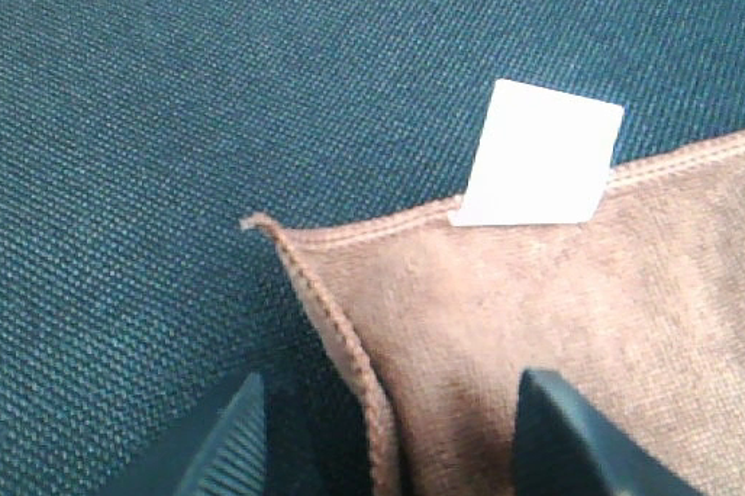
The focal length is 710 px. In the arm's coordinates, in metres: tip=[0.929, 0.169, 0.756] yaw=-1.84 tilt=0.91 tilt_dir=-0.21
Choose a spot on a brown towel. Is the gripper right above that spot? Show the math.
Brown towel: at (694, 309)
Going straight down, the gripper lands at: (389, 438)
Error right in the image ≈ 0.062 m
Error up in the image ≈ 0.027 m
Image right, in the arm's axes = (cos(yaw), sin(yaw)) = (cos(-1.84), sin(-1.84)) = (-0.266, -0.964)
Image up, in the arm's axes = (-sin(yaw), cos(yaw)) = (0.964, -0.266)
Move = error right × image right + error up × image up = 0.062 × (-0.266, -0.964) + 0.027 × (0.964, -0.266) = (0.010, -0.067) m
Target = tip + move = (0.929, 0.169) + (0.010, -0.067) = (0.939, 0.102) m
Length of the move = √(0.010² + (-0.067)²) = 0.068 m
Lined up (within 0.02 m)? 0.068 ≥ 0.02, so no
